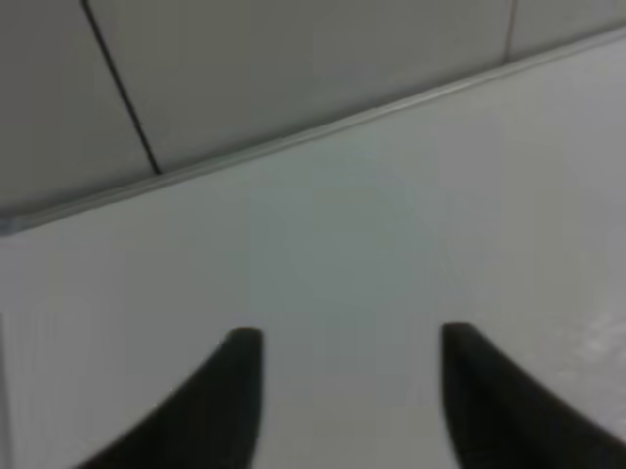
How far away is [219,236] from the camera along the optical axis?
0.488m

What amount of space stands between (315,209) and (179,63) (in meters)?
0.160

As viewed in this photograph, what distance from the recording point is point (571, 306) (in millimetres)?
438

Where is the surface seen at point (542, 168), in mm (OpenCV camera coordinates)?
(201, -55, 523)

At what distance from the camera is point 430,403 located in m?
0.404

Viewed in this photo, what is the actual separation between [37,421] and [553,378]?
35.1 cm

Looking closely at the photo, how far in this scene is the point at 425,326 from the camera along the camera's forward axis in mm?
436

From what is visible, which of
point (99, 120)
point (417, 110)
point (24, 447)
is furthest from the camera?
point (417, 110)

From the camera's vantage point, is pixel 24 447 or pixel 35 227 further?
pixel 35 227

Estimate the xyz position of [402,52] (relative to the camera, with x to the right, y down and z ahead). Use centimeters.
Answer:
(8.4, -16.6, 55.3)

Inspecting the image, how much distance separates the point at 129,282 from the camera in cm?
46.6

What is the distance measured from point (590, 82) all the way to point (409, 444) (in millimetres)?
411

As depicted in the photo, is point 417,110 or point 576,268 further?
point 417,110

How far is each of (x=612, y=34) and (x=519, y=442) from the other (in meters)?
0.644

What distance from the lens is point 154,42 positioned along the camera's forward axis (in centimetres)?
45.5

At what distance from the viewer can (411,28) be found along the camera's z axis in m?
0.536

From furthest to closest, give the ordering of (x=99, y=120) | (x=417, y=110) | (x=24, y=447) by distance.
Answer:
1. (x=417, y=110)
2. (x=99, y=120)
3. (x=24, y=447)

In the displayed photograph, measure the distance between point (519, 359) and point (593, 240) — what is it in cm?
12.5

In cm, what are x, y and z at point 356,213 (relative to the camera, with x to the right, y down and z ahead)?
(3.8, -1.5, 50.0)

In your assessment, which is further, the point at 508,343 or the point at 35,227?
the point at 35,227

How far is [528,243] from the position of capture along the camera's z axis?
1.552 feet

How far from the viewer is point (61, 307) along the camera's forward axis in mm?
456

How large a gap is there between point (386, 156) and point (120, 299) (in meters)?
0.262
